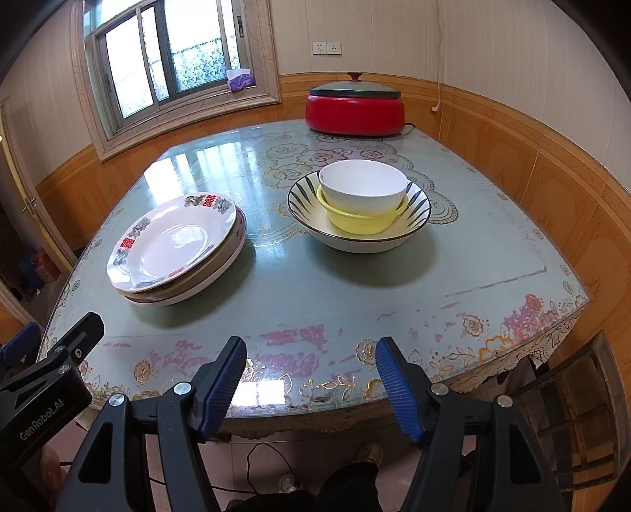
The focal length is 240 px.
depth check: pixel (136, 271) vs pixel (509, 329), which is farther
pixel (136, 271)
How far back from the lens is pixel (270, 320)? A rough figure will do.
241 mm
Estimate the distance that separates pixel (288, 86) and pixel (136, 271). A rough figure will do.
1434 mm
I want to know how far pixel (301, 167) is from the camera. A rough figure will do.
474 mm
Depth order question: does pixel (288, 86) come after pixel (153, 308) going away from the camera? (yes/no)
yes
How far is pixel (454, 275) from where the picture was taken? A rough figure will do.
260 mm
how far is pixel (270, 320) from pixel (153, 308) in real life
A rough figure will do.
159 mm
